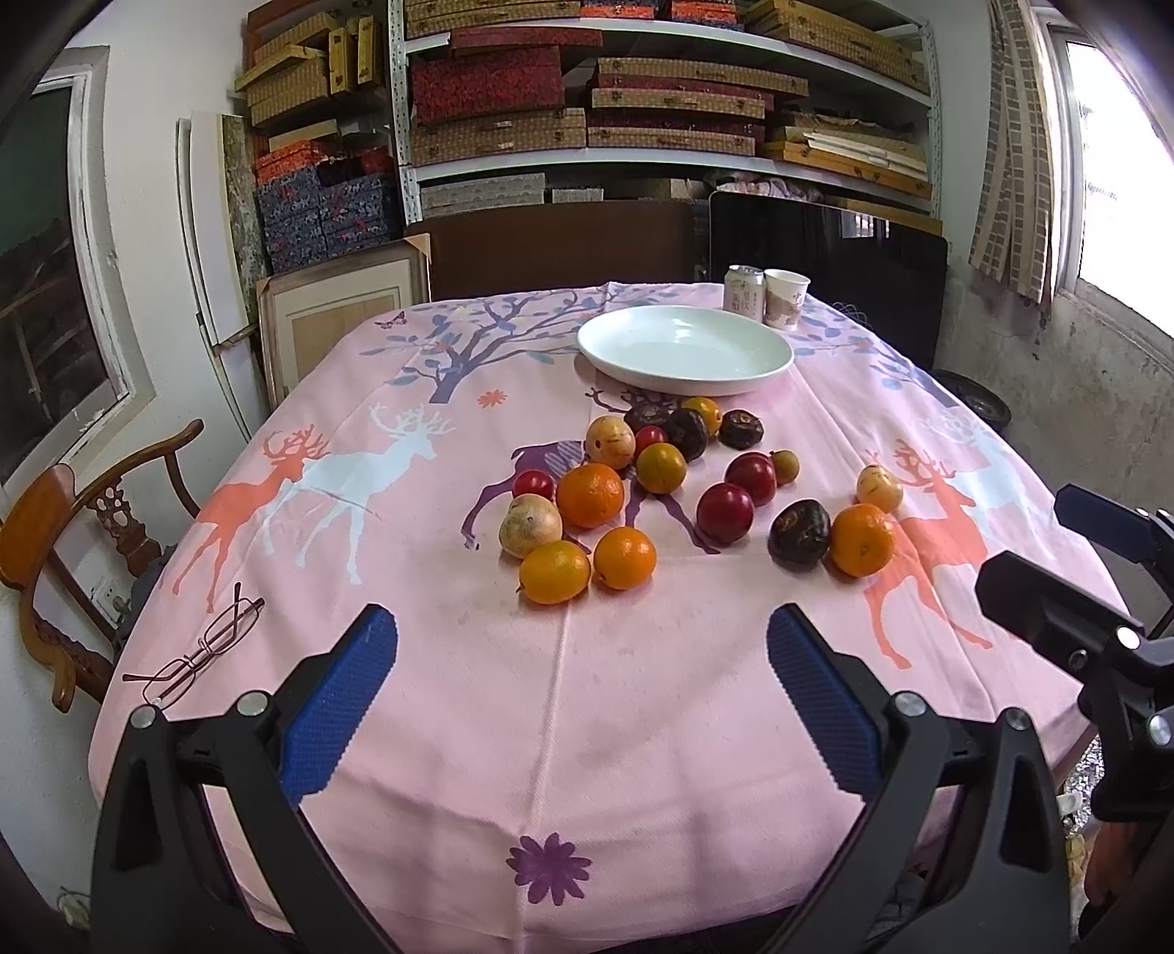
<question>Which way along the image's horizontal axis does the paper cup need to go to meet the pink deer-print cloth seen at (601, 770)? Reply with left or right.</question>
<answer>left</answer>
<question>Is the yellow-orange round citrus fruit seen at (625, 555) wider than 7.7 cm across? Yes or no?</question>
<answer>no</answer>
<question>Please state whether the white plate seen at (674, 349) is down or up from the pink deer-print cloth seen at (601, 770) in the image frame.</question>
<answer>up</answer>
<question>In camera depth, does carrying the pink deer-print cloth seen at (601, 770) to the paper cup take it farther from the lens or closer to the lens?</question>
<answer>farther</answer>
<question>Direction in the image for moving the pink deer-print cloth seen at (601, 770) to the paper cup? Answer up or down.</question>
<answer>up</answer>
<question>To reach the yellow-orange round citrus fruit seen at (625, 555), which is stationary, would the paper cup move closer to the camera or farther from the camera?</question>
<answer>closer</answer>
